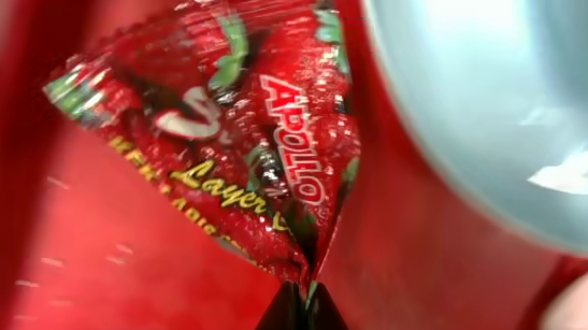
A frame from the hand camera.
The spot at (421, 66) has a depth from the camera of 9.7 cm.
The spot at (468, 26) has a depth from the camera of 9.6 cm.
The spot at (512, 85) has a depth from the camera of 10.2 cm.
The spot at (47, 182) has a depth from the camera of 11.1 cm.
The spot at (382, 243) has a depth from the camera of 11.7 cm.
